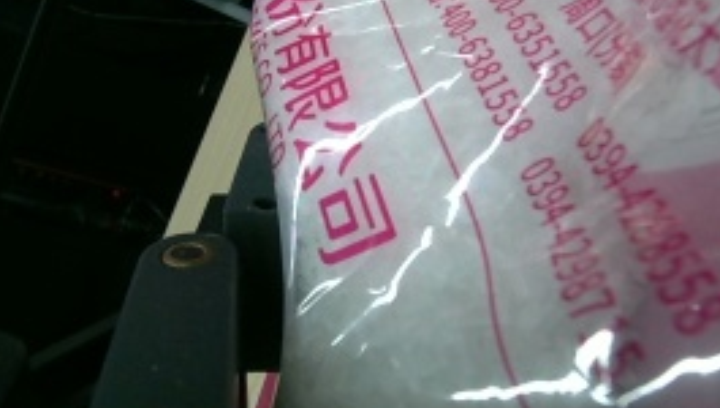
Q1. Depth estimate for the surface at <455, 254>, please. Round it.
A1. I'd estimate 3 in.

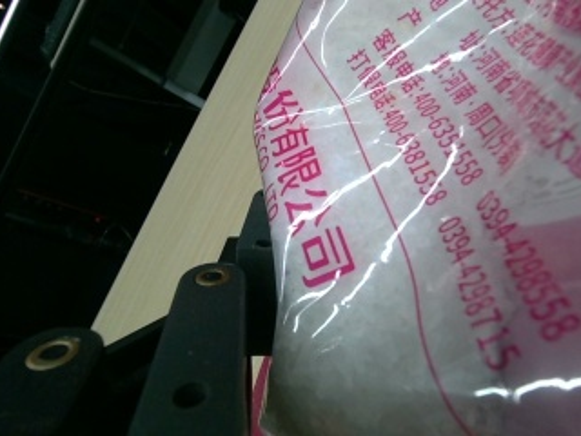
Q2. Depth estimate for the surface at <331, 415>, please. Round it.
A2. I'd estimate 3 in.

